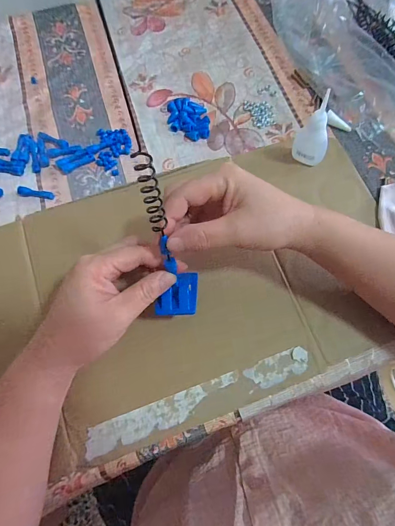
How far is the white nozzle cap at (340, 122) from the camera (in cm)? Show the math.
Edges: (327, 111), (350, 131)
Actual size: about 3.6 cm
Apparent size = sqrt((350 - 327)^2 + (131 - 111)^2) = 30 px
Focal length: about 320 px
Depth = focal length * actual size / apparent size = 320 * 3.6 / 30 = 38.4 cm
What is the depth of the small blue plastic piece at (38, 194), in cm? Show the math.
Edges: (16, 190), (54, 197)
Actual size: about 4.2 cm
Apparent size = sqrt((54 - 16)^2 + (197 - 190)^2) = 39 px
Depth = focal length * actual size / apparent size = 320 * 4.2 / 39 = 34.5 cm
